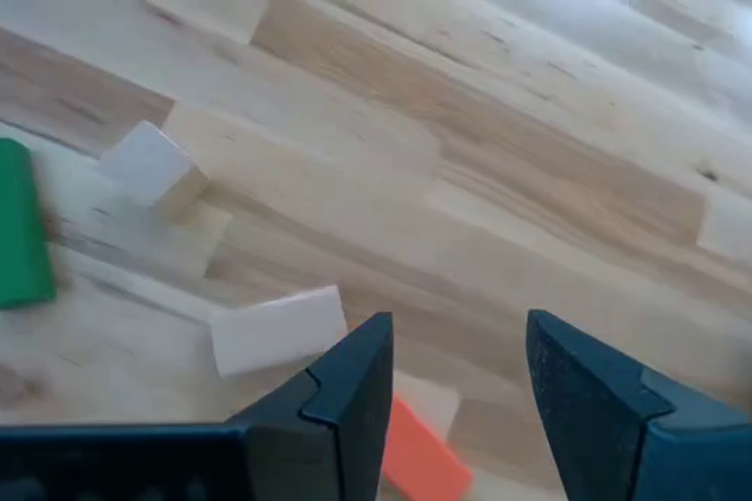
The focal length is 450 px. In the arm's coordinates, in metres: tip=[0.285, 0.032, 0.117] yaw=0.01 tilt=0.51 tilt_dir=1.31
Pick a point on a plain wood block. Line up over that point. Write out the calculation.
Plain wood block: pixel (272, 333)
Spot straight below the gripper: (404, 320)
Error right in the image ≈ -0.065 m
Error up in the image ≈ -0.006 m
Image right, in the arm's axes = (cos(yaw), sin(yaw)) = (cos(0.01), sin(0.01)) = (1.000, 0.010)
Image up, in the arm's axes = (-sin(yaw), cos(yaw)) = (-0.010, 1.000)
Move = error right · image right + error up · image up = -0.065 · (1.000, 0.010) + (-0.006) · (-0.010, 1.000) = (-0.065, -0.007) m
New position = tip + move = (0.285, 0.032) + (-0.065, -0.007) = (0.220, 0.025) m
Distance to move = √((-0.065)² + (-0.007)²) = 0.065 m
Already lined up (within 0.02 m)? 0.065 ≥ 0.02, so no
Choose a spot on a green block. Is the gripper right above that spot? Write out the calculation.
Green block: pixel (10, 266)
Spot straight below the gripper: (404, 320)
Error right in the image ≈ -0.176 m
Error up in the image ≈ 0.023 m
Image right, in the arm's axes = (cos(yaw), sin(yaw)) = (cos(0.01), sin(0.01)) = (1.000, 0.010)
Image up, in the arm's axes = (-sin(yaw), cos(yaw)) = (-0.010, 1.000)
Move = error right · image right + error up · image up = -0.176 · (1.000, 0.010) + 0.023 · (-0.010, 1.000) = (-0.176, 0.021) m
New position = tip + move = (0.285, 0.032) + (-0.176, 0.021) = (0.109, 0.053) m
Distance to move = √((-0.176)² + 0.021²) = 0.177 m
Lined up (within 0.02 m)? 0.177 ≥ 0.02, so no
